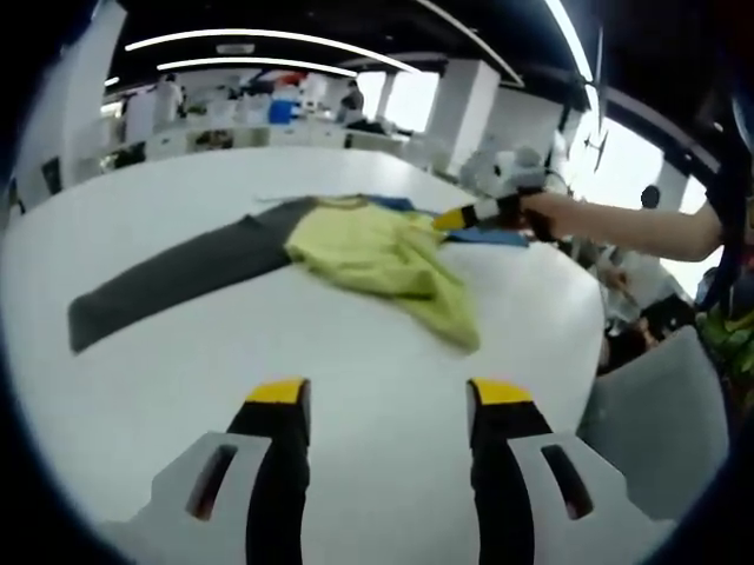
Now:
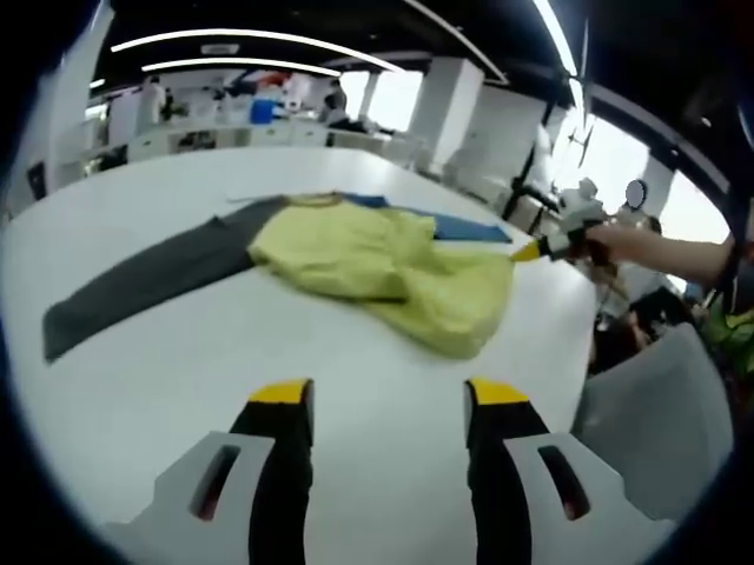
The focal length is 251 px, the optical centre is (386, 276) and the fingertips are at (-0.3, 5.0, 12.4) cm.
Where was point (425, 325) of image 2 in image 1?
[452, 320]
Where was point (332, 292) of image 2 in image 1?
[368, 288]
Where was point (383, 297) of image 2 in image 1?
[414, 293]
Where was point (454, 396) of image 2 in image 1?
[459, 395]
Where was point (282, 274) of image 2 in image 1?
[319, 271]
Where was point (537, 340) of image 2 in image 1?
[550, 339]
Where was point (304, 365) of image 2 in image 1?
[326, 361]
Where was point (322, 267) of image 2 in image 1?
[356, 265]
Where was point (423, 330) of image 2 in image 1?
[450, 325]
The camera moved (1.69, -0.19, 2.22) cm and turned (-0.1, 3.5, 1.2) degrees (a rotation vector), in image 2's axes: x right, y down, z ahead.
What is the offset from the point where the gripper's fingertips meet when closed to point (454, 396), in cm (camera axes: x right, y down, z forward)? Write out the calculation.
Same point in image 1: (459, 395)
Lens distortion: too large to triangulate
Estimated depth ≈ 19.2 cm
Right of the camera ≈ 5.8 cm
Down from the camera ≈ 10.3 cm
Offset = (right, down, depth) - fingertips = (5.8, 10.3, 19.2) - (-0.3, 5.0, 12.4) = (6.1, 5.3, 6.8) cm
Is that point where the fingertips would close? no
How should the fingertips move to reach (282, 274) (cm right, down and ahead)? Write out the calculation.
Same point in image 1: (319, 271)
Lens distortion: too large to triangulate
Estimated depth ≈ 25.7 cm
Right of the camera ≈ -11.4 cm
Down from the camera ≈ -0.2 cm
Offset = (right, down, depth) - fingertips = (-11.4, -0.2, 25.7) - (-0.3, 5.0, 12.4) = (-11.1, -5.2, 13.3) cm
Is that point where the fingertips would close? no
